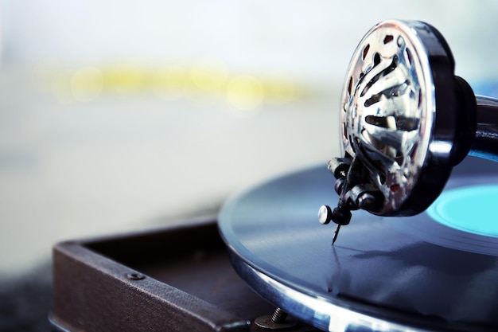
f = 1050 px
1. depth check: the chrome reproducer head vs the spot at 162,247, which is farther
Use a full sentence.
Seen from the camera, of the chrome reproducer head and the spot at 162,247 the further one is the spot at 162,247.
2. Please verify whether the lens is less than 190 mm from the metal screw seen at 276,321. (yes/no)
no
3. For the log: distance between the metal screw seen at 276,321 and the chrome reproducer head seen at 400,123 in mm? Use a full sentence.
The segment joining the metal screw seen at 276,321 and the chrome reproducer head seen at 400,123 has a length of 80 mm.
